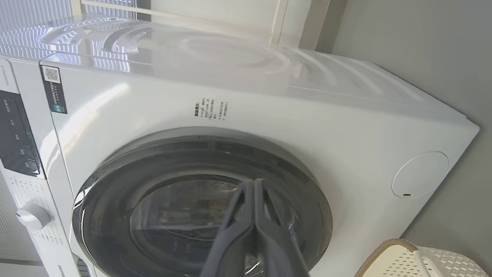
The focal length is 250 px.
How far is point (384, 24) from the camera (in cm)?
70.9
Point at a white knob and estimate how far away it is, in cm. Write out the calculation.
Position in the image: (32, 214)
Endpoints: (24, 205), (42, 227)
Size in pixels = sqrt((42 - 24)**2 + (227 - 205)**2) = 28 px
True size ~ 5.1 cm
Distance from the camera = focal length * true size / size in pixels = 250 * 5.1 / 28 = 45.5 cm
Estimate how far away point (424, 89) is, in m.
0.55
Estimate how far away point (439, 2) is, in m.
0.53
